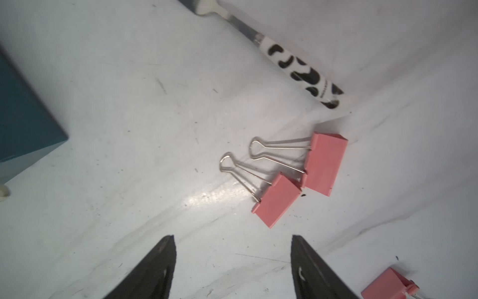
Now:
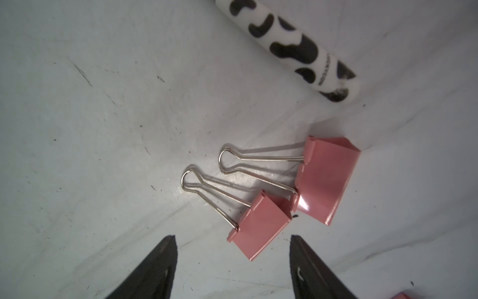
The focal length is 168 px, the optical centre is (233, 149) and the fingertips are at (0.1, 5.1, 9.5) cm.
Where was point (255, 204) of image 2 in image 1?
[275, 181]
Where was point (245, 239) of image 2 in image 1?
[265, 211]
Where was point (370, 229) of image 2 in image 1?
[361, 207]
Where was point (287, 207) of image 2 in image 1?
[299, 185]
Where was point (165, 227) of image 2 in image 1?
[200, 204]
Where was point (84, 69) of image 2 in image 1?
[163, 83]
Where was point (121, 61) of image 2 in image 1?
[190, 78]
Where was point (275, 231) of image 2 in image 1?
[290, 203]
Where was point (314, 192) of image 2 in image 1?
[318, 173]
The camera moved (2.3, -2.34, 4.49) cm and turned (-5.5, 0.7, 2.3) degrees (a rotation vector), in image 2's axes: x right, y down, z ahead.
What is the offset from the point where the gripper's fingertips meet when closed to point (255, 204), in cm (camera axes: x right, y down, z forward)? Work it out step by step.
Match in image 1: (275, 181)
Lens distortion: small
With the camera's turn undone = (275, 181) rotated by (5.5, -0.7, -2.3) degrees = (273, 163)
Parallax in y = 163 - 204 = -41 px
Pixels from centre = 163 - 149 = 14 px
Depth = (focal length * move down - pixels from centre * move ahead) / parallax = (168 * (-2.34) - 14 * 4.49) / (-41) = (-393.12 - 62.86) / (-41) = -455.98 / (-41) = 11.1 cm
Right of the camera ≈ 1.4 cm
Down from the camera ≈ 3.4 cm
From the fingertips = (right, down, depth) - fingertips = (1.4, 3.4, 11.1) - (0.1, 5.1, 9.5) = (1.3, -1.7, 1.6) cm
Between the fingers? no
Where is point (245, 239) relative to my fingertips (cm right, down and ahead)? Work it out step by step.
Match in image 1: (265, 211)
Lens distortion: small
With the camera's turn undone = (265, 211) rotated by (5.5, -0.7, -2.3) degrees = (264, 192)
Parallax in y = 192 - 239 = -47 px
Pixels from centre = 192 - 149 = 43 px
Depth = (focal length * move down - pixels from centre * move ahead) / parallax = (168 * (-2.34) - 43 * 4.49) / (-47) = (-393.12 - 193.07) / (-47) = -586.19 / (-47) = 12.5 cm
Right of the camera ≈ 0.9 cm
Down from the camera ≈ 6.3 cm
From the fingertips = (right, down, depth) - fingertips = (0.9, 6.3, 12.5) - (0.1, 5.1, 9.5) = (0.8, 1.2, 3.0) cm
Between the fingers? no
